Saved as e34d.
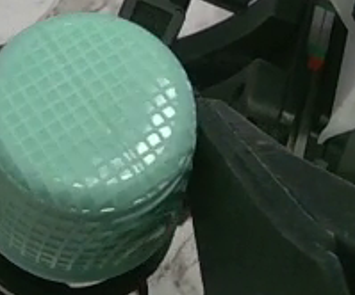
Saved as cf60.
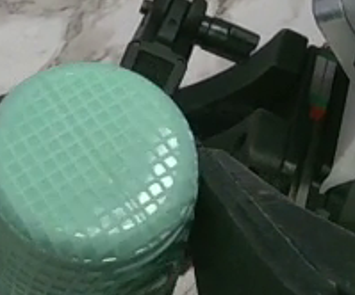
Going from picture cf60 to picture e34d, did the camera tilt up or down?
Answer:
down
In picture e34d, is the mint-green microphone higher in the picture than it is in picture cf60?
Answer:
yes
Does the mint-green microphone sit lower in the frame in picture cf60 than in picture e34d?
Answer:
yes
